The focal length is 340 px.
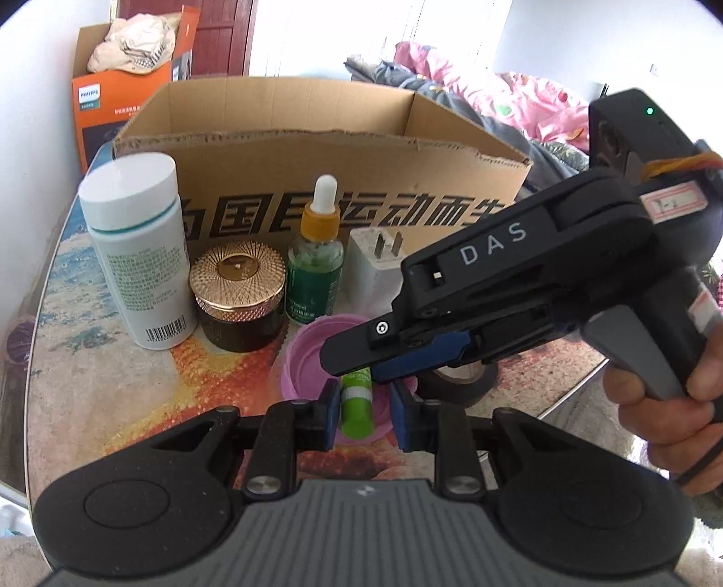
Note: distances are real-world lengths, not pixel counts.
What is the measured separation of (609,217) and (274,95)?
1.225 feet

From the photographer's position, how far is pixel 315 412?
104 mm

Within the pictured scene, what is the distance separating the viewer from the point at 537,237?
0.083m

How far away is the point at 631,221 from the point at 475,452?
0.250ft

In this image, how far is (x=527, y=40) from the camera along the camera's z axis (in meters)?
1.967

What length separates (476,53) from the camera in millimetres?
1902

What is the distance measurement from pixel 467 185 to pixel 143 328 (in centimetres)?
24.6

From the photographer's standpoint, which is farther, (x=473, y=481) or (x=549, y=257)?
(x=549, y=257)

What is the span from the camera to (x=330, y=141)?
7.09 inches

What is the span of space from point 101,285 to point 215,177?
0.442 feet

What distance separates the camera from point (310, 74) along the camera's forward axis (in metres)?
1.742

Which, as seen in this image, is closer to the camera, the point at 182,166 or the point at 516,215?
the point at 516,215

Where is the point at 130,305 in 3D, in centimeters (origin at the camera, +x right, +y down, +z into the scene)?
(-12.4, -0.2, 15.0)

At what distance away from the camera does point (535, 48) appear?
1957 mm

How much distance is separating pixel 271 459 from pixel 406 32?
2485 millimetres

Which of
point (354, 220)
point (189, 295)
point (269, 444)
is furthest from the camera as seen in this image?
point (354, 220)

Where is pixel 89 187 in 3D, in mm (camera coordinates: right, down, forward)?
(-125, -56, 109)

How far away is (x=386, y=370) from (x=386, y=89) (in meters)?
0.366

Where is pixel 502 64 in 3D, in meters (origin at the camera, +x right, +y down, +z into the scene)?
(1.251, -2.201, 2.248)

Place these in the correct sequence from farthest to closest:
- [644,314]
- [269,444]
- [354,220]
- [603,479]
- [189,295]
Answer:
[354,220] → [189,295] → [644,314] → [269,444] → [603,479]

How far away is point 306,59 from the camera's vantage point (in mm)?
1645

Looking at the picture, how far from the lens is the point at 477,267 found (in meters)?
0.092

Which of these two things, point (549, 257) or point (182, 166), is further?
point (182, 166)
